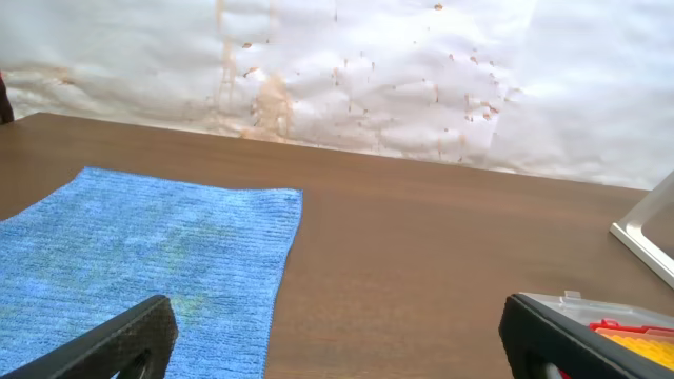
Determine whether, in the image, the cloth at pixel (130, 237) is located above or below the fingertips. The cloth at pixel (130, 237) appears above the fingertips in the image.
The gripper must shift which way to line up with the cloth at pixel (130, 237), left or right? Going by the photo, left.
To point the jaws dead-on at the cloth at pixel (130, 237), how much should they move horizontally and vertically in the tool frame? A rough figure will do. It's 23 centimeters left and 13 centimeters down in the gripper's frame.
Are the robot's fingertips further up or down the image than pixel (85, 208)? The robot's fingertips are further down in the image.
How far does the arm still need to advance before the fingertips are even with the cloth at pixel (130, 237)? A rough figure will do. 21 centimeters more.
